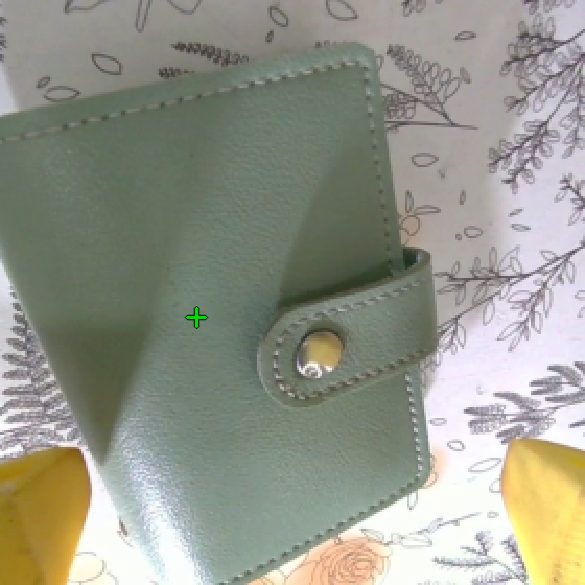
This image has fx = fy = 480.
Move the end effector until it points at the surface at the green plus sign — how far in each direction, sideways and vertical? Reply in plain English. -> 1.8 centimeters to the left and 3.0 centimeters up to line up with the surface at the green plus sign.
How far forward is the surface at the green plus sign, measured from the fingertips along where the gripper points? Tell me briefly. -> 0.6 centimeters in the pointing direction.
